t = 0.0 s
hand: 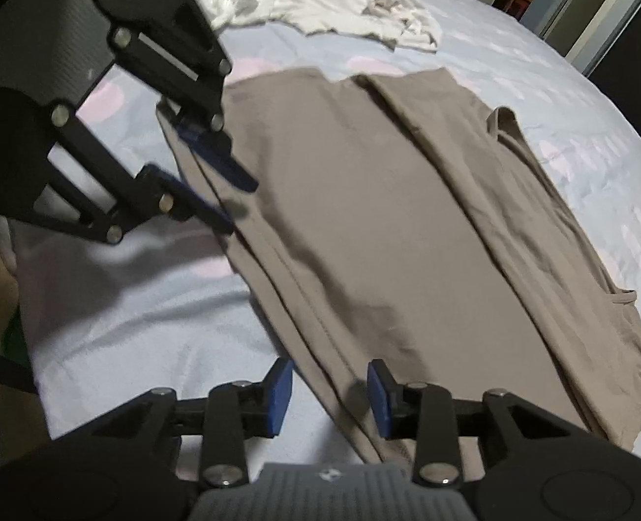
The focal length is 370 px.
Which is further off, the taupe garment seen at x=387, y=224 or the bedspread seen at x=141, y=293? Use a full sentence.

In terms of distance to the camera, between the taupe garment seen at x=387, y=224 and the bedspread seen at x=141, y=293 the larger belongs to the taupe garment.

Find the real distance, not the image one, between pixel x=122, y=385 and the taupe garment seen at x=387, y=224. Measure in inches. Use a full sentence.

Pixel x=122, y=385 and the taupe garment seen at x=387, y=224 sit about 7.2 in from each other.

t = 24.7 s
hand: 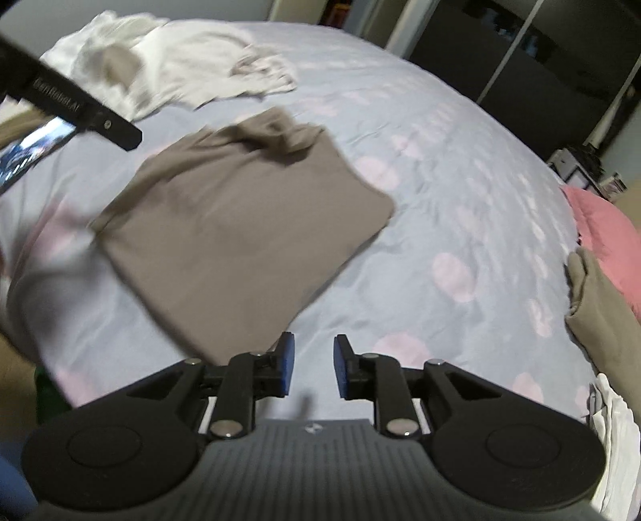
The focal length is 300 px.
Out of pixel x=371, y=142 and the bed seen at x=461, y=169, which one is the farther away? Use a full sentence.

Depth comparison of pixel x=371, y=142 and the bed seen at x=461, y=169: the farther is the bed seen at x=461, y=169.

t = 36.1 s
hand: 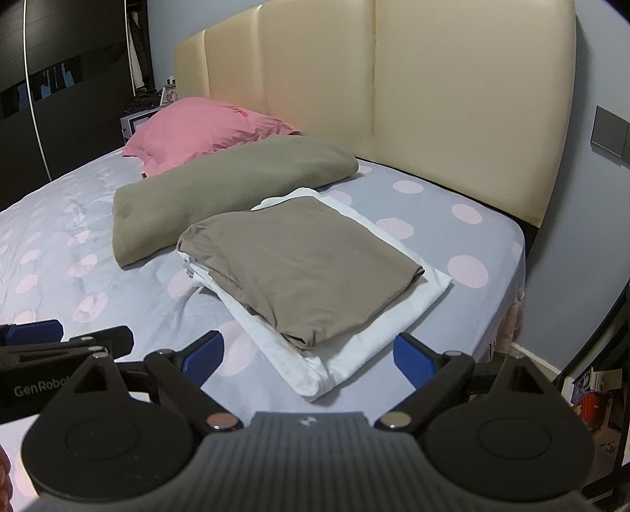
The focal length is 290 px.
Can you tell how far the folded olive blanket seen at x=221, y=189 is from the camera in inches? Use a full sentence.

The image puts the folded olive blanket seen at x=221, y=189 at a depth of 20.9 in.

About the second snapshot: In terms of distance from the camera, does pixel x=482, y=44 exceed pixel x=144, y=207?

yes

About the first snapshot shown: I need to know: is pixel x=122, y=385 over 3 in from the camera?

yes

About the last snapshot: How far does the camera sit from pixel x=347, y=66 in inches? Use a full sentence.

Relative to the camera, pixel x=347, y=66 sits at a depth of 26.5 in.

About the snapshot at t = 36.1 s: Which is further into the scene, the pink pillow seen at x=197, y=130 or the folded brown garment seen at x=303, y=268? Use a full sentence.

Checking the pink pillow seen at x=197, y=130 against the folded brown garment seen at x=303, y=268, the farther from the camera turns out to be the pink pillow.

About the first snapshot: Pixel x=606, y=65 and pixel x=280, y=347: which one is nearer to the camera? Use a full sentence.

The nearer to the camera, of pixel x=606, y=65 and pixel x=280, y=347, is pixel x=280, y=347.

